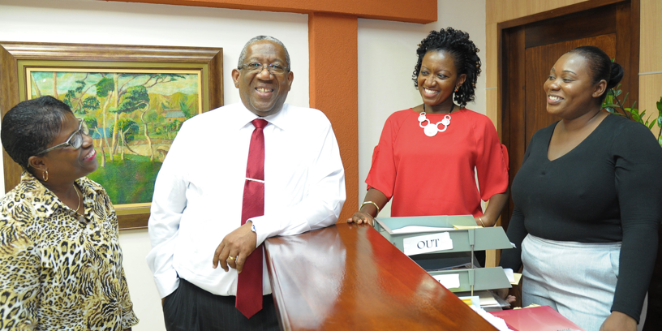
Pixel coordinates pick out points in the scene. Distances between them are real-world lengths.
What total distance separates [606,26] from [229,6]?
2.53 m

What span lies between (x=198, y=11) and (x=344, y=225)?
2280mm

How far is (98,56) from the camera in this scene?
3031 millimetres

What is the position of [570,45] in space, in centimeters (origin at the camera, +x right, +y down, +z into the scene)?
(174, -87, 347)

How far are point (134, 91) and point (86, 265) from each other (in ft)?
6.54

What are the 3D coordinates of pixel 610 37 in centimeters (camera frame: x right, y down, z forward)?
(185, -84, 317)

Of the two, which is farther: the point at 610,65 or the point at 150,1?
the point at 150,1

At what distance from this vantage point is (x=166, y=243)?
1.68 m

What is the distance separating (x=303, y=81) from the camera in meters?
3.52

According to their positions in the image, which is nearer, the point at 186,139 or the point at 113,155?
the point at 186,139

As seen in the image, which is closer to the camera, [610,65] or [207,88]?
[610,65]

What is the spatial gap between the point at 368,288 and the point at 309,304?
138mm

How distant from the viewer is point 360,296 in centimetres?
87

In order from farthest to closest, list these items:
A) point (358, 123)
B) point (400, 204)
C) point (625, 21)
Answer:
point (358, 123) → point (625, 21) → point (400, 204)

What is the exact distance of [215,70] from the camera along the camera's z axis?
10.7ft

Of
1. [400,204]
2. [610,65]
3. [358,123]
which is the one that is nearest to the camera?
[610,65]

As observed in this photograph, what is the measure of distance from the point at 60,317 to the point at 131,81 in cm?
211

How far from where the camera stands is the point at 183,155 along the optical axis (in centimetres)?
165

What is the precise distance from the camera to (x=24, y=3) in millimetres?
2907

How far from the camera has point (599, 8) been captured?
3.21 meters

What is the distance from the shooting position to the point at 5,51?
2851 millimetres

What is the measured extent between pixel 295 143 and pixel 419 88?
2.65ft

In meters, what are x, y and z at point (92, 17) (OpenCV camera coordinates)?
(-1.50, -0.93, 3.04)
